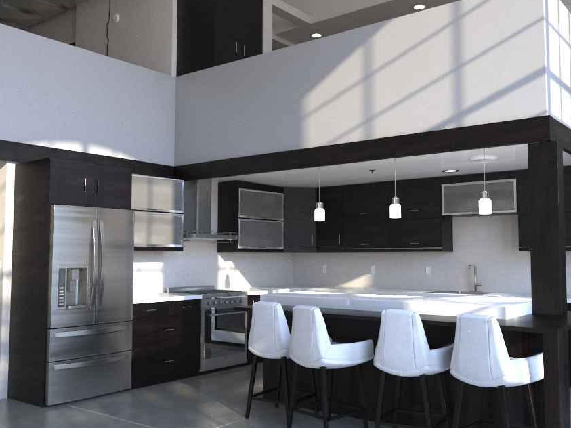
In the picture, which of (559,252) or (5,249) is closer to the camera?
(559,252)

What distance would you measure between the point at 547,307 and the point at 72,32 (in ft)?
25.3

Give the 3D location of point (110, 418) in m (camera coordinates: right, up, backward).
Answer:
(-1.41, -1.66, -4.92)

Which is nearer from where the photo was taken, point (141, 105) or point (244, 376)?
point (244, 376)

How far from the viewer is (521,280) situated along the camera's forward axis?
6887 millimetres

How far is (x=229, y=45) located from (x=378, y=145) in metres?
2.72

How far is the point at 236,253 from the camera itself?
8120 mm

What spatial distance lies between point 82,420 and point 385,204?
14.6 feet

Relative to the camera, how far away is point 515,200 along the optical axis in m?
6.65

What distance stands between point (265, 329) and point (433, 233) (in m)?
3.23

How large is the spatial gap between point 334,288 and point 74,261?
351 centimetres

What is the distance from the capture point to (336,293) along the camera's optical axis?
18.5 feet

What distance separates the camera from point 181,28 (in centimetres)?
745

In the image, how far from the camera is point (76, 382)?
546 centimetres

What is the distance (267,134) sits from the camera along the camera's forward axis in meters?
6.40

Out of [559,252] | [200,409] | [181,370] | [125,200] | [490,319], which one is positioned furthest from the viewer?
[181,370]

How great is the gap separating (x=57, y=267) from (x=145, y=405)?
4.73 feet

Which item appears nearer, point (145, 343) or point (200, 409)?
point (200, 409)

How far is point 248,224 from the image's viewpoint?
7.80 meters

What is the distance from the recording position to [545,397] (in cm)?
356

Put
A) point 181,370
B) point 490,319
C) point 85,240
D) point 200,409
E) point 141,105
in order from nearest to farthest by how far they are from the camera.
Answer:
point 490,319 < point 200,409 < point 85,240 < point 181,370 < point 141,105

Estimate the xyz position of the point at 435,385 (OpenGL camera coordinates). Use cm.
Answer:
(112, -128, -442)

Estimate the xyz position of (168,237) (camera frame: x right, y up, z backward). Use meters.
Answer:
(-1.31, -0.26, -6.77)
